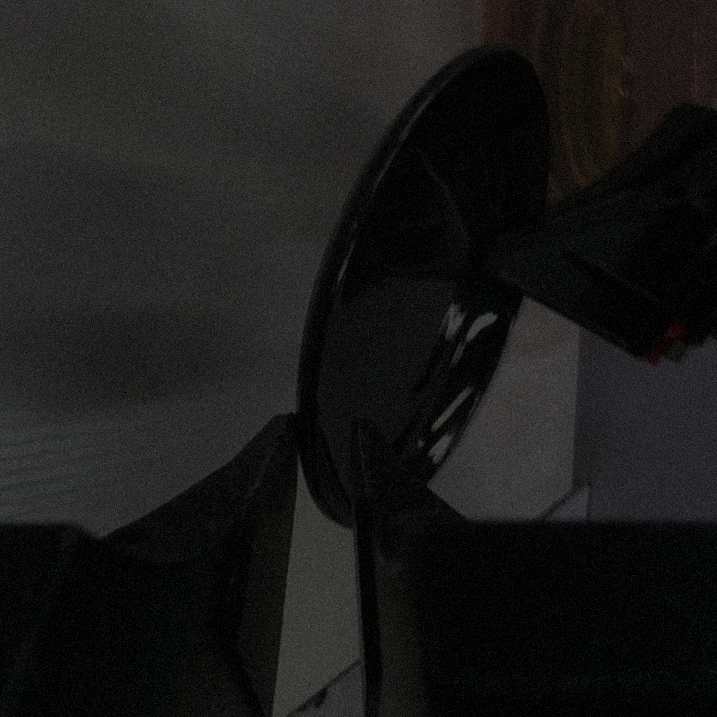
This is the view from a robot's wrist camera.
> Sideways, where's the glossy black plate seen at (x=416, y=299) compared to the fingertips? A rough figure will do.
Right by 3 cm.
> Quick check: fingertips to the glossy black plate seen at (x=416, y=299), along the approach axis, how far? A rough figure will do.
~7 cm.
